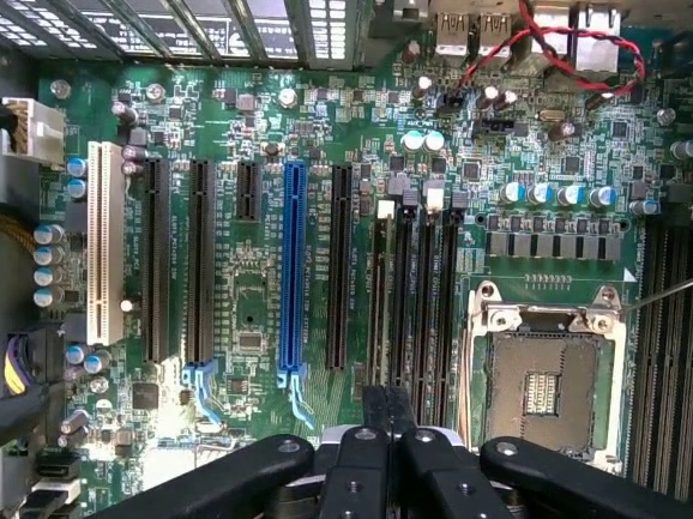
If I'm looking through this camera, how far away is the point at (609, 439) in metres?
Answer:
0.219 m
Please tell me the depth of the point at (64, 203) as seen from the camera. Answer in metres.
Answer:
0.207 m
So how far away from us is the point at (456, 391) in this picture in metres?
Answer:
0.215 m
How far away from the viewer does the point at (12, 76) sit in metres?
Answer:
0.197 m
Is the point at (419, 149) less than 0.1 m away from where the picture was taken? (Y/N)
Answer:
N
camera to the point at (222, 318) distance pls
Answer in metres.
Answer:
0.212 m
